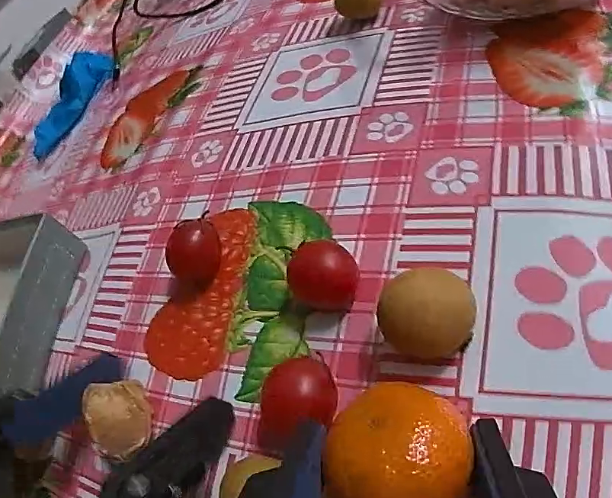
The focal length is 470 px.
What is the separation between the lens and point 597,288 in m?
0.118

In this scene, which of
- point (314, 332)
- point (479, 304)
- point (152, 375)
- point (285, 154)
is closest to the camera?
point (479, 304)

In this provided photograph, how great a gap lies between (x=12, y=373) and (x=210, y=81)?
0.197m

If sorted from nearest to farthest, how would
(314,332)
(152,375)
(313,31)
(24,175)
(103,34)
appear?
(314,332) < (152,375) < (313,31) < (24,175) < (103,34)

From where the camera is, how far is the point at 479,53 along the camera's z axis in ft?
0.632

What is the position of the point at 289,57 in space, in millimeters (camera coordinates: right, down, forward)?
(-13, -109, 253)

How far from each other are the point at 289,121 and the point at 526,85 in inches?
4.25

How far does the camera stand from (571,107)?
155 mm

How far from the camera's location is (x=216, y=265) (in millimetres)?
183

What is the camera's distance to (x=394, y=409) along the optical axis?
0.101 metres

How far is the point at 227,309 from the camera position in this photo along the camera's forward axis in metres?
0.176

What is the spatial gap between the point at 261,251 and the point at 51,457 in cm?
14.0

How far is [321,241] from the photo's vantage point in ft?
0.485

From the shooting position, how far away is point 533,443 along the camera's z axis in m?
0.105

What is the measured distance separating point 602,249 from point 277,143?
145 mm

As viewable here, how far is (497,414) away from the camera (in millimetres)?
114

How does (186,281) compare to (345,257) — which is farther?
(186,281)

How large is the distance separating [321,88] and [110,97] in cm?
21.5

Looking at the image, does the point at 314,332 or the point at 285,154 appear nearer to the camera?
the point at 314,332

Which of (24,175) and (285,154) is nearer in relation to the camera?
(285,154)

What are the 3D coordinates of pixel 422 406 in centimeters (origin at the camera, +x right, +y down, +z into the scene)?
(2.6, 3.6, 10.1)

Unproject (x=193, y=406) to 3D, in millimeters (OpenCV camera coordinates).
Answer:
(-43, 56, 162)

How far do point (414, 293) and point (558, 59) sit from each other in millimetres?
134
